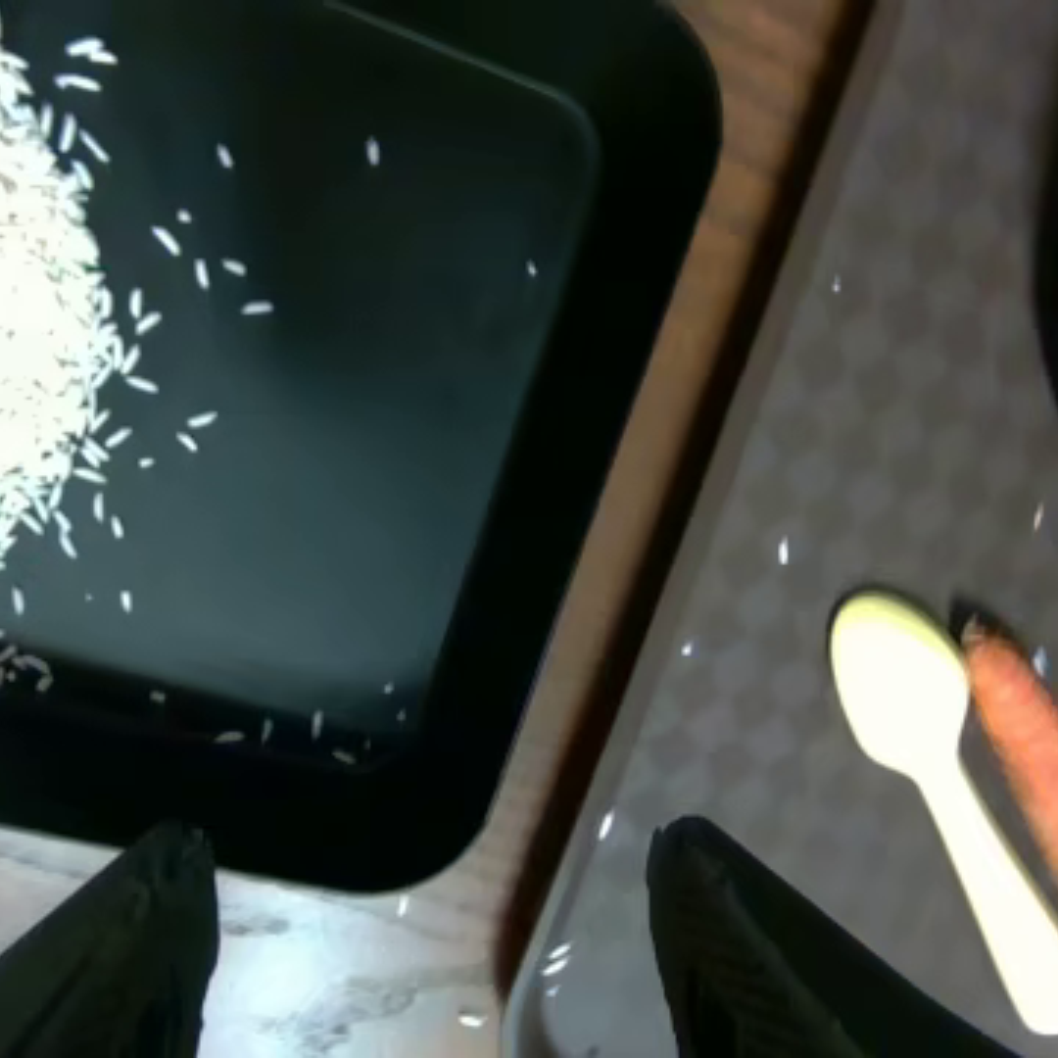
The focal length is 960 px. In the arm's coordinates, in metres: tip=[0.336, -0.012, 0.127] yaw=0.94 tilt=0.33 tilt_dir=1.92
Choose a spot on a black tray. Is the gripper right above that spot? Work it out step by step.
Black tray: at (342, 556)
Spot straight below the gripper: (314, 570)
Gap right in the image ≈ 0.006 m
Gap up in the image ≈ 0.003 m
Image right, in the arm's axes = (cos(yaw), sin(yaw)) = (cos(0.94), sin(0.94)) = (0.590, 0.808)
Image up, in the arm's axes = (-sin(yaw), cos(yaw)) = (-0.808, 0.590)
Move = gap right * image right + gap up * image up = 0.006 * (0.590, 0.808) + 0.003 * (-0.808, 0.590) = (0.001, 0.007) m
New position = tip + move = (0.336, -0.012) + (0.001, 0.007) = (0.337, -0.005) m
Length of the move = sqrt(0.001^2 + 0.007^2) = 0.007 m
Lined up (within 0.02 m)? 0.007 < 0.02, so yes
